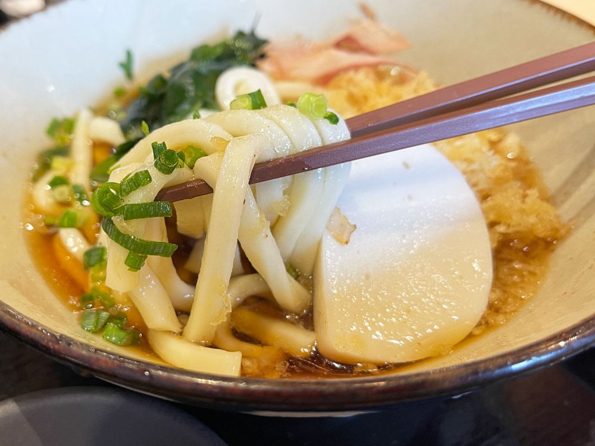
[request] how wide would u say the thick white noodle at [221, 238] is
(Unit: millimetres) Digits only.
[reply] 6
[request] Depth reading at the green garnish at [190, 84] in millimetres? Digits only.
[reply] 223
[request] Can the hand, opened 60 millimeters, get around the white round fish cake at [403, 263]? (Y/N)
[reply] Y
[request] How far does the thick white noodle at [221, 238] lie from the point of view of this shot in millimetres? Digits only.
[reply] 143
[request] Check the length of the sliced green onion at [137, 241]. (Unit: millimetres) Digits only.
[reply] 16
